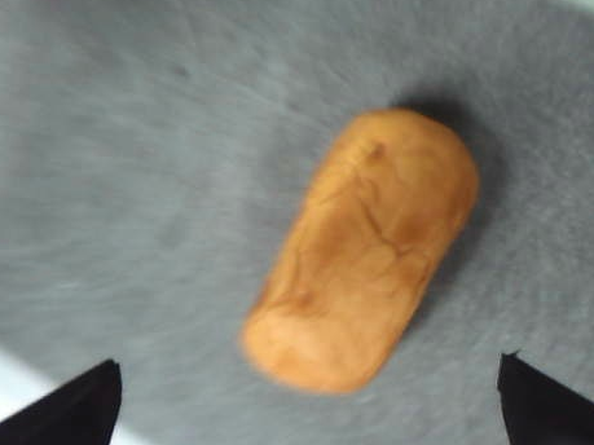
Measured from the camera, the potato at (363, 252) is 161 mm away.
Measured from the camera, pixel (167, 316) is 236 mm away.
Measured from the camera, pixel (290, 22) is 216 mm away.
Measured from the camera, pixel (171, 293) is 235 mm away.
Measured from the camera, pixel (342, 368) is 168 mm away.
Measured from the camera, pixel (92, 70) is 241 mm away.
